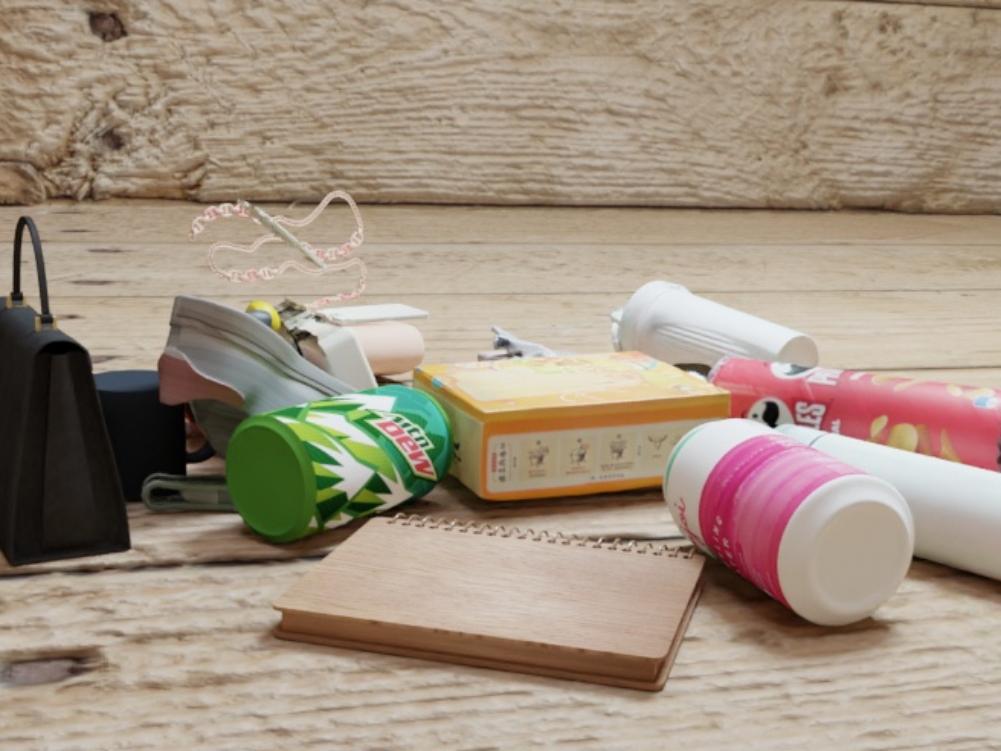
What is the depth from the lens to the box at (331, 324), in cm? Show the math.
Opposite edges: (246, 200), (391, 381)
Physical span across the line of sight: about 19.0 cm
Apparent span = sqrt((391 - 246)^2 + (381 - 200)^2) = 232 px
Focal length: about 1400 px
Depth = focal length * physical span / apparent span = 1400 * 19.0 / 232 = 114.7 cm
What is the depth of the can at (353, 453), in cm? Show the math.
Opposite edges: (228, 489), (449, 435)
Physical span across the line of sight: about 15.2 cm
Apparent span = sqrt((449 - 228)^2 + (489 - 435)^2) = 228 px
Depth = focal length * physical span / apparent span = 1400 * 15.2 / 228 = 93.3 cm
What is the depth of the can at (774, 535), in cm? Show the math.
Opposite edges: (668, 462), (904, 579)
Physical span across the line of sight: about 15.8 cm
Apparent span = sqrt((904 - 668)^2 + (579 - 462)^2) = 263 px
Depth = focal length * physical span / apparent span = 1400 * 15.8 / 263 = 84.1 cm
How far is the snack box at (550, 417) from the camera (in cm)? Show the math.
Opposite edges: (449, 431), (728, 415)
Physical span across the line of sight: about 20.6 cm
Apparent span = sqrt((728 - 449)^2 + (431 - 415)^2) = 279 px
Depth = focal length * physical span / apparent span = 1400 * 20.6 / 279 = 103.4 cm
